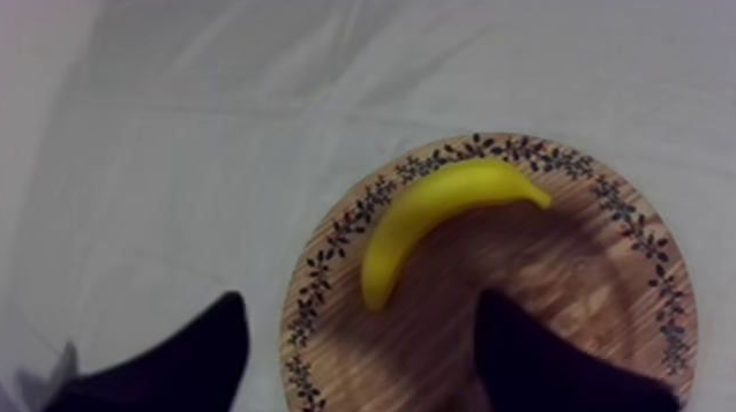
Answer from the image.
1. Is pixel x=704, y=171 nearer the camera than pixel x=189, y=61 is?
Yes.
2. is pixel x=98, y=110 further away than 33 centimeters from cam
Yes.
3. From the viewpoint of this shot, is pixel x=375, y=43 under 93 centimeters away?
Yes.
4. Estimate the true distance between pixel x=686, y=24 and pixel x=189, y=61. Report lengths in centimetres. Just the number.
51.7
